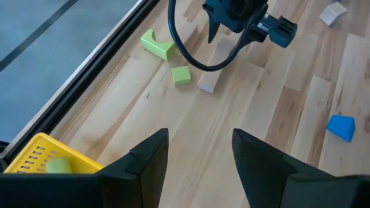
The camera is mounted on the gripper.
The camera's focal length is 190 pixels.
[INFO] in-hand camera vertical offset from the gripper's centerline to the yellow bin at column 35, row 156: Down by 96 millimetres
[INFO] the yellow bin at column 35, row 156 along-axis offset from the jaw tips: 117 millimetres
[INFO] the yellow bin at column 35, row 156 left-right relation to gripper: Left
